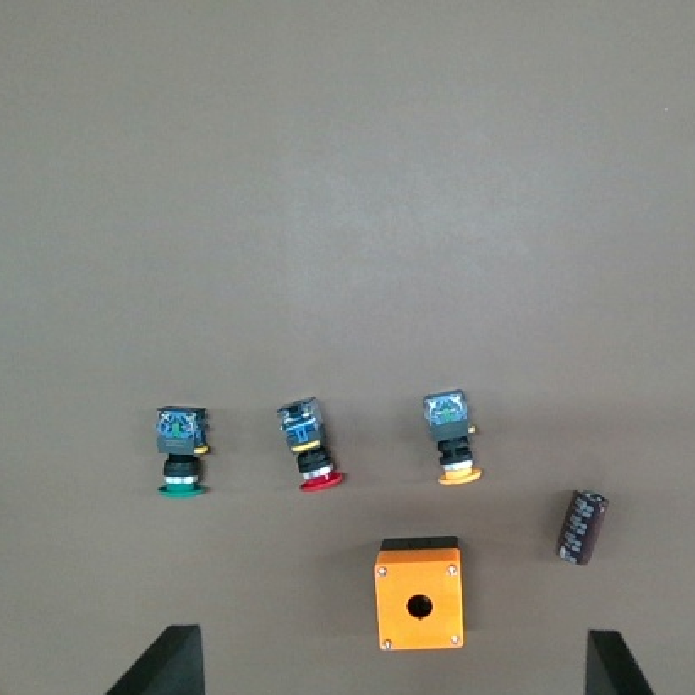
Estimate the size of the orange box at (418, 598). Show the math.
True size ≈ 9.4 cm
Endpoints: (416, 538), (421, 648)
Size in pixels = √((421 − 416)² + (648 − 538)²) = 110 px
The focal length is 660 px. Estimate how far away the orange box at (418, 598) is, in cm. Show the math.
Distance from the camera = focal length × true size ÷ size in pixels = 660 × 9.4 ÷ 110 = 56.4 cm
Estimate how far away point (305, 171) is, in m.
0.553
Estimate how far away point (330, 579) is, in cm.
61.1
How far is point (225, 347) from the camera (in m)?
0.577
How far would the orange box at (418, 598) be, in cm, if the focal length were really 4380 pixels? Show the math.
Distance from the camera = focal length × true size ÷ size in pixels = 4380 × 9.4 ÷ 110 = 374.3 cm
